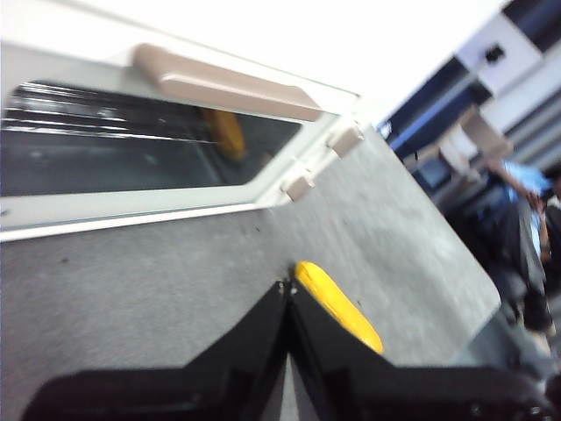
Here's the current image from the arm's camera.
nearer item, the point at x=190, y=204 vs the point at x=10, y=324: the point at x=10, y=324
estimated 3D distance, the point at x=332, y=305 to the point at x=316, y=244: 12.2 cm
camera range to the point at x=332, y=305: 42.5 cm
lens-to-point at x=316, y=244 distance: 53.3 cm
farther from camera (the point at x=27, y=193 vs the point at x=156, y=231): the point at x=156, y=231
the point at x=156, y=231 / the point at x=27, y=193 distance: 14.3 cm
